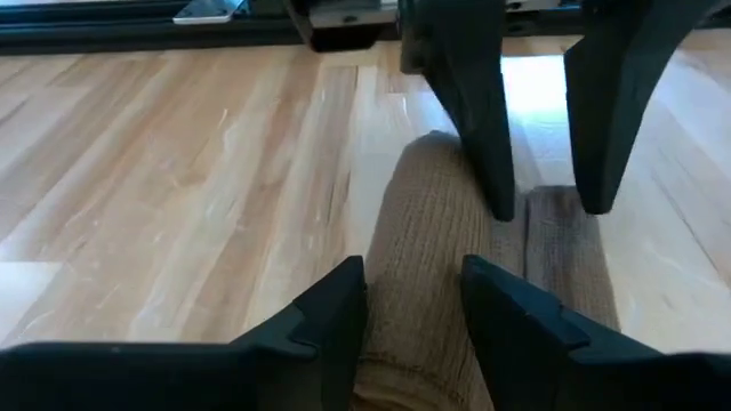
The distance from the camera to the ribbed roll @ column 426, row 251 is 116 millimeters.
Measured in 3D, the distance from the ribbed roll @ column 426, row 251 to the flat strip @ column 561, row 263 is 69 millimeters.
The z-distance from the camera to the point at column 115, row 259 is 167 millimeters.
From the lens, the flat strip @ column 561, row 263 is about 148 millimeters away.
